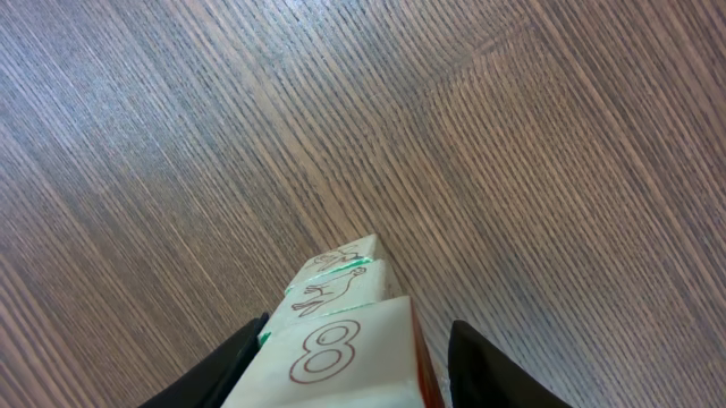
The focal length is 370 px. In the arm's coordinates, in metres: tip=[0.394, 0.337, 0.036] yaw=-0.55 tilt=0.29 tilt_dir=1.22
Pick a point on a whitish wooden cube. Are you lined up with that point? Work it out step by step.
Whitish wooden cube: at (346, 360)
Spot straight below the gripper: (367, 277)
Offset right in the image ≈ 0.001 m
Offset up in the image ≈ 0.016 m, ignoring height (the point only appears below the landing spot because of the viewpoint)
Image right, in the arm's axes = (cos(yaw), sin(yaw)) = (cos(-0.55), sin(-0.55)) = (0.853, -0.523)
Image up, in the arm's axes = (-sin(yaw), cos(yaw)) = (0.523, 0.853)
Move = offset right * image right + offset up * image up = 0.001 * (0.853, -0.523) + 0.016 * (0.523, 0.853) = (0.009, 0.013) m
New position = tip + move = (0.394, 0.337) + (0.009, 0.013) = (0.403, 0.350) m
Distance to move = sqrt(0.009^2 + 0.013^2) = 0.016 m
Lined up (within 0.02 m)? 0.016 < 0.02, so yes
